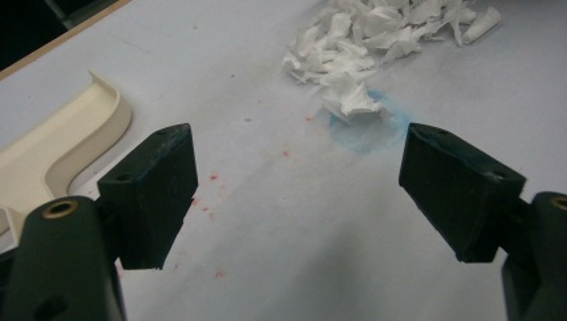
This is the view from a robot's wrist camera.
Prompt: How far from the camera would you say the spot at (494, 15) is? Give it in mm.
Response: 200 mm, roughly.

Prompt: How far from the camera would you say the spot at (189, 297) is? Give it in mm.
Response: 137 mm, roughly.

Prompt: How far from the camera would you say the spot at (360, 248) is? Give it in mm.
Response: 132 mm, roughly.

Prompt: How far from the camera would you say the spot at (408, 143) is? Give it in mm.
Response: 99 mm, roughly.

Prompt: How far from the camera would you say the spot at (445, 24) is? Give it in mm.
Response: 208 mm, roughly.

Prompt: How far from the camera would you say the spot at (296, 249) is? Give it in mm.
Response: 139 mm, roughly.

